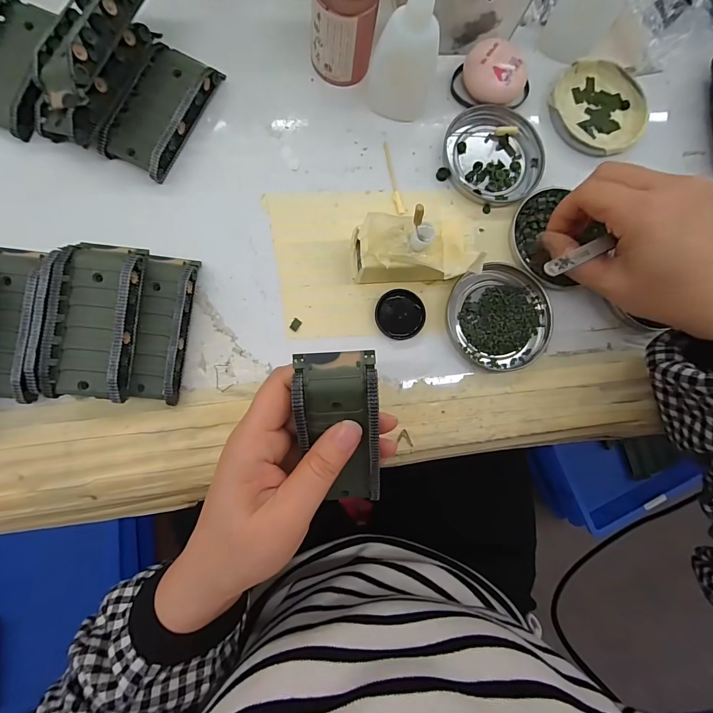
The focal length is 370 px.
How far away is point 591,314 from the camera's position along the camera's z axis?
293 mm

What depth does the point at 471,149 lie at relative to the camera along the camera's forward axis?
0.981ft

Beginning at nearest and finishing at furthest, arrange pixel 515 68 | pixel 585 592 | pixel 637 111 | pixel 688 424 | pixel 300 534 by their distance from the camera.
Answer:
1. pixel 300 534
2. pixel 688 424
3. pixel 515 68
4. pixel 637 111
5. pixel 585 592

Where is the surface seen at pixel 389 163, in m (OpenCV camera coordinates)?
(0.026, -0.148, 0.290)

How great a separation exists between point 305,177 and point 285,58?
9.8 cm

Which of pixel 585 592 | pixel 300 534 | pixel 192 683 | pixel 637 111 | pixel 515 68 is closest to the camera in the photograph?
pixel 300 534

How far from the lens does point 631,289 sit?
23.5cm

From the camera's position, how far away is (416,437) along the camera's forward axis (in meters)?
0.26

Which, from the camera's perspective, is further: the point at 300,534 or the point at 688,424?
the point at 688,424

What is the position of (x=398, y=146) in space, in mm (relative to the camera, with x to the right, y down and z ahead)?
(32, -162, 293)

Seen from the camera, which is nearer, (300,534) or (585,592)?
(300,534)

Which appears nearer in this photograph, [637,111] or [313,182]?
[313,182]

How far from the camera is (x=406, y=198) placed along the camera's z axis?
0.936 feet

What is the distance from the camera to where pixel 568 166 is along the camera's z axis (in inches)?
12.31

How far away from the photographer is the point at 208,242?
0.27 meters

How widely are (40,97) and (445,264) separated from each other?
0.29 metres

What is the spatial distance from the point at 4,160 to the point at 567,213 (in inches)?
15.16

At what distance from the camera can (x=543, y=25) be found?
31.9 centimetres

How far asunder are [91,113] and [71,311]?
0.421ft

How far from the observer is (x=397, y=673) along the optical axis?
20.2 centimetres

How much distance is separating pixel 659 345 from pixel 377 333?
0.20 metres

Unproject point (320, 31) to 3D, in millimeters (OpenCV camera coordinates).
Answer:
(-25, -222, 260)

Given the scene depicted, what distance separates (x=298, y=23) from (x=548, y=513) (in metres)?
1.14
